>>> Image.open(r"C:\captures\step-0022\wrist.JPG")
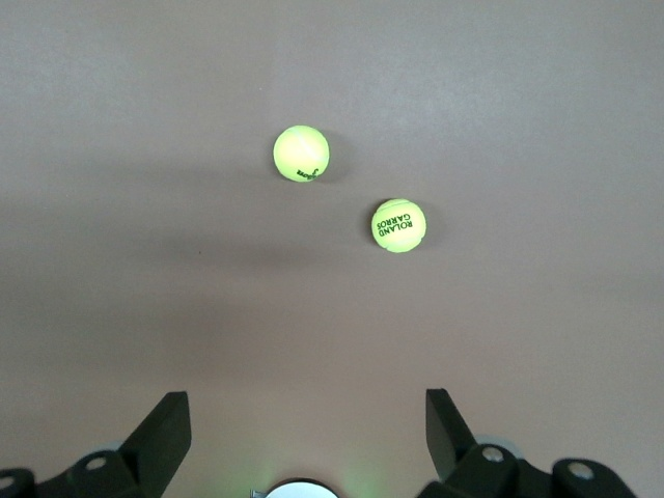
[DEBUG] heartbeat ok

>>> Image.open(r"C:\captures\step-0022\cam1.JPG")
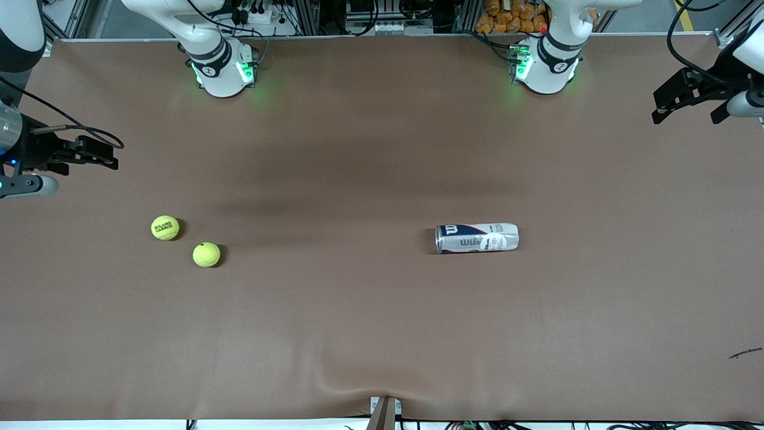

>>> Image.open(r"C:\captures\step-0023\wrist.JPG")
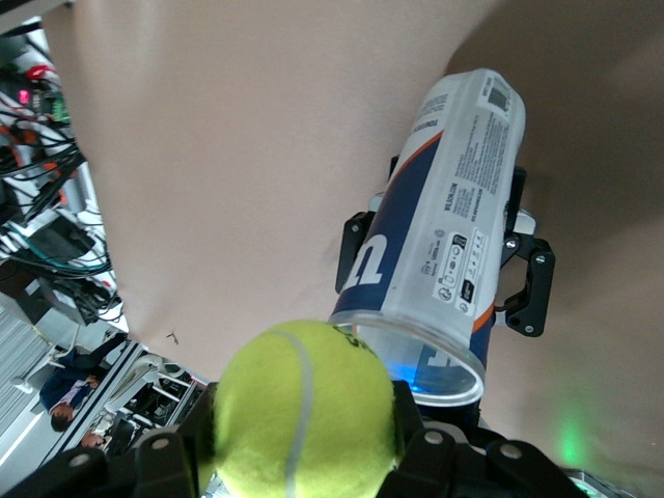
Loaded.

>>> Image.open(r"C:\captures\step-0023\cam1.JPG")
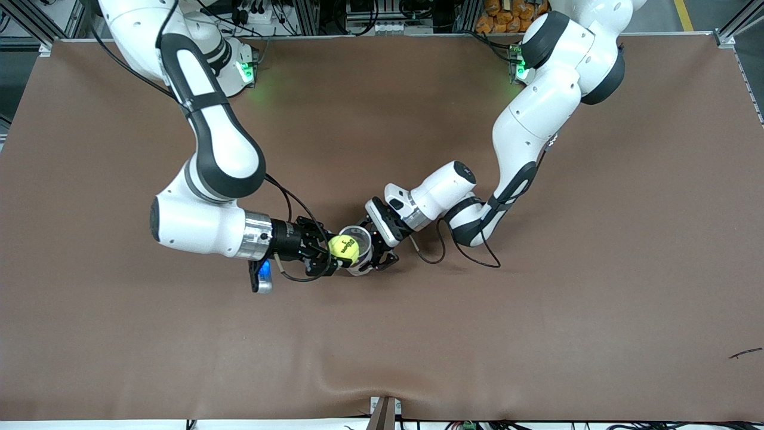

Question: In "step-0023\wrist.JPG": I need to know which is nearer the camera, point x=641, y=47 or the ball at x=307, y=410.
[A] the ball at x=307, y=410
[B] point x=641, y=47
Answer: A

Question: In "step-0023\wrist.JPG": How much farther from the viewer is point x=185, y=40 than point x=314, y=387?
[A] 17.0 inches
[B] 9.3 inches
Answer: B

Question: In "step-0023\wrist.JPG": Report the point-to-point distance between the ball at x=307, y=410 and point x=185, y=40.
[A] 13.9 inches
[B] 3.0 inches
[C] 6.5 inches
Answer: A

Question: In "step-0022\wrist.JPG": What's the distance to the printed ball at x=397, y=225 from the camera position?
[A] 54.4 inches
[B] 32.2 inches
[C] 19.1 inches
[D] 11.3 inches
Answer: C

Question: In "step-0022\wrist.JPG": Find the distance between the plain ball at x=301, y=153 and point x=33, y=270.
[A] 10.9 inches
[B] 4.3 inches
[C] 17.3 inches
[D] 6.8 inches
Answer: C

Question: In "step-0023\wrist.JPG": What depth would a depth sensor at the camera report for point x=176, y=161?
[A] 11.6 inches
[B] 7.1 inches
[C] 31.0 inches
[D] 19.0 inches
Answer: D

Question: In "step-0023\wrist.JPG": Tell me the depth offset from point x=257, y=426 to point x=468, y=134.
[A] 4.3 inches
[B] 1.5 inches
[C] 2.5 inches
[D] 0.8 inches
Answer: A

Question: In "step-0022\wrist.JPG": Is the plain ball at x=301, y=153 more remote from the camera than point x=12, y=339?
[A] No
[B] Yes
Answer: A

